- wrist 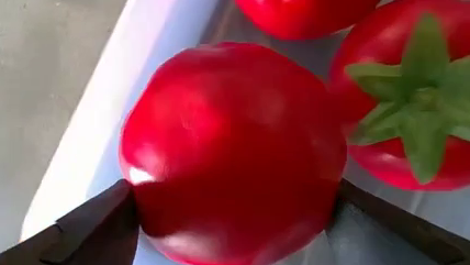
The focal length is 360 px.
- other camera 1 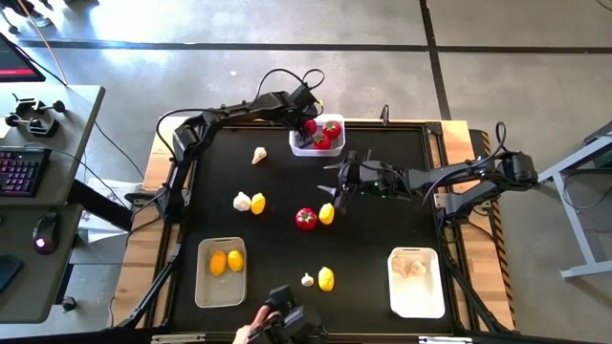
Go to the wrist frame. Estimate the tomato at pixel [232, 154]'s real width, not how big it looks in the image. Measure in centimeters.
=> 5.5
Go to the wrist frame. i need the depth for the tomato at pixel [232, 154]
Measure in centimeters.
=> 8.3
